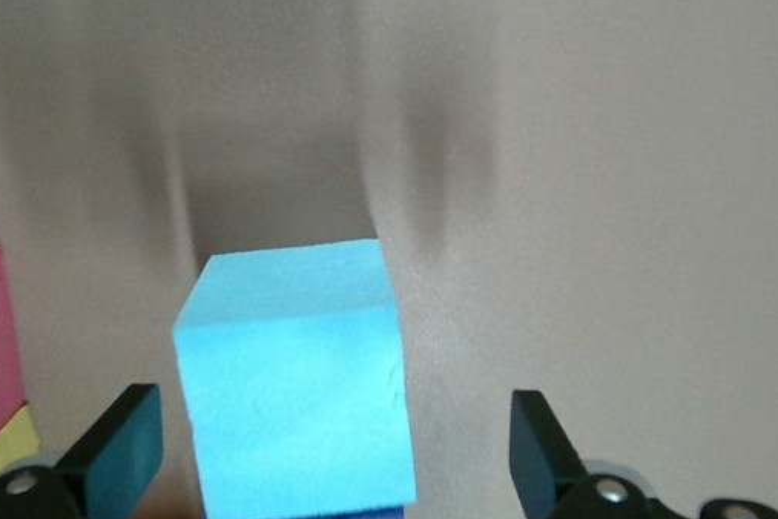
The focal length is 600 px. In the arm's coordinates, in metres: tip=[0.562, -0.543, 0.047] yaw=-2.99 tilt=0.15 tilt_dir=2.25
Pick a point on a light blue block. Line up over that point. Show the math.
Light blue block: at (293, 380)
Where the gripper would land: (337, 420)
Error right in the picture ~ -0.010 m
Error up in the picture ~ 0.023 m
Picture right, in the arm's axes = (cos(yaw), sin(yaw)) = (cos(-2.99), sin(-2.99)) = (-0.989, -0.151)
Picture up, in the arm's axes = (-sin(yaw), cos(yaw)) = (0.151, -0.989)
Move = error right * picture right + error up * picture up = -0.010 * (-0.989, -0.151) + 0.023 * (0.151, -0.989) = (0.013, -0.021) m
Target = tip + move = (0.562, -0.543) + (0.013, -0.021) = (0.575, -0.564) m
Distance to move = sqrt(0.013**2 + (-0.021)**2) = 0.025 m
Lined up before the move (within 0.02 m)? 0.025 >= 0.02, so no
